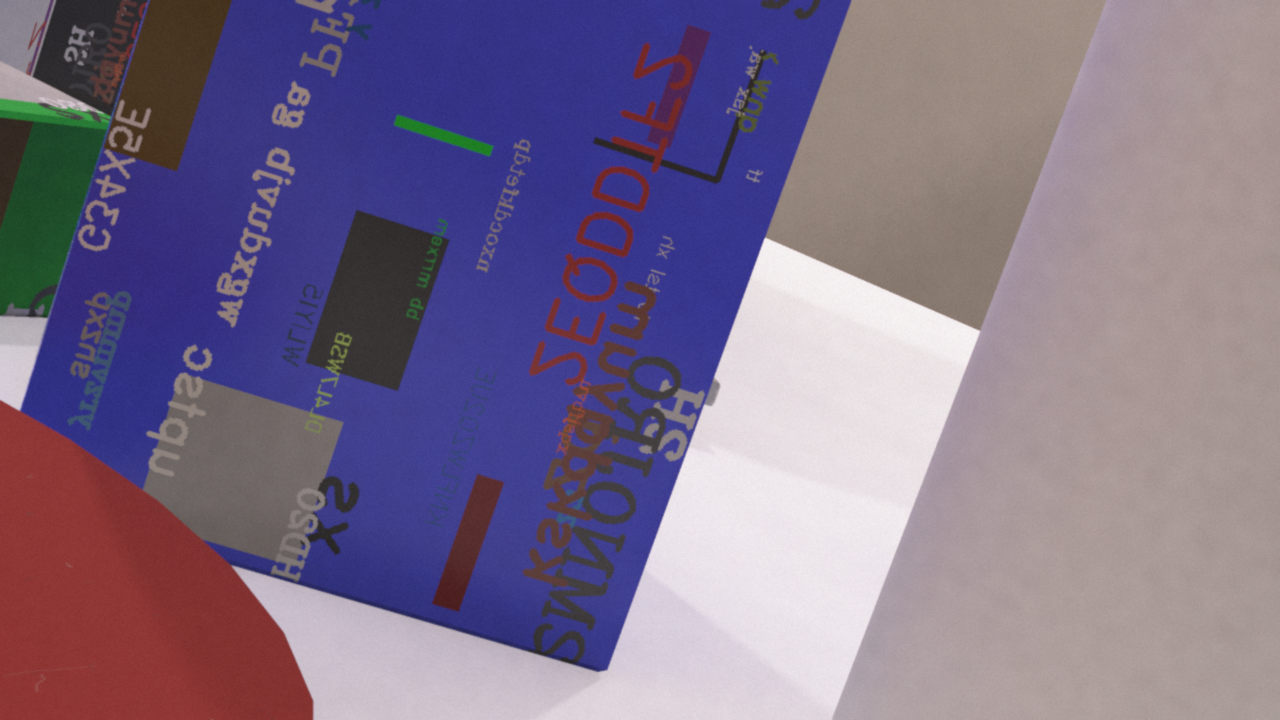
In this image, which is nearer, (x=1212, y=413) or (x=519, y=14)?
(x=1212, y=413)

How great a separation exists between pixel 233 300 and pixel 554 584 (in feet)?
0.16

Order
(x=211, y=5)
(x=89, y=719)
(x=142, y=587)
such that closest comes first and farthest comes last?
(x=89, y=719) < (x=142, y=587) < (x=211, y=5)

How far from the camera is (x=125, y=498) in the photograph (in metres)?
0.29

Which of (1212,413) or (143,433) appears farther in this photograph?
(143,433)

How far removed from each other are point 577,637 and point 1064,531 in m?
0.09

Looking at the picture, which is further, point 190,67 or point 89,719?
point 190,67

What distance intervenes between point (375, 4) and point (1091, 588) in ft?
0.34

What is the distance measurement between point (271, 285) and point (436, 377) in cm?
2.1

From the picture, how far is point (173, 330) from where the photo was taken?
1.058ft

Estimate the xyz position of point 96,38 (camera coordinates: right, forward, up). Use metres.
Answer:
(-0.106, 0.571, 0.062)

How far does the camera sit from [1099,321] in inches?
10.57

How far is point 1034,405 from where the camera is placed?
0.27 metres

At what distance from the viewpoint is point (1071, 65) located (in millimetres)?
3293

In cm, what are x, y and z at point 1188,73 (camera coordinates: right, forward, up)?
(4.9, 26.5, 2.6)

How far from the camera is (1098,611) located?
0.26 m

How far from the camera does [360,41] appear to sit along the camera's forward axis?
12.49 inches

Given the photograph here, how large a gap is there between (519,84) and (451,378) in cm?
3.4

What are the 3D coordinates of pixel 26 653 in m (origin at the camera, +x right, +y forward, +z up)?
(-0.053, 0.255, -0.025)

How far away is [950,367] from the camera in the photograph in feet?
2.04

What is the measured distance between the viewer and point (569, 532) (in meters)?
0.33

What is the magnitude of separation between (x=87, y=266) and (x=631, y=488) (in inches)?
2.58

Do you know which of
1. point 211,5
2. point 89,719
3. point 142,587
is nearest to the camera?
point 89,719
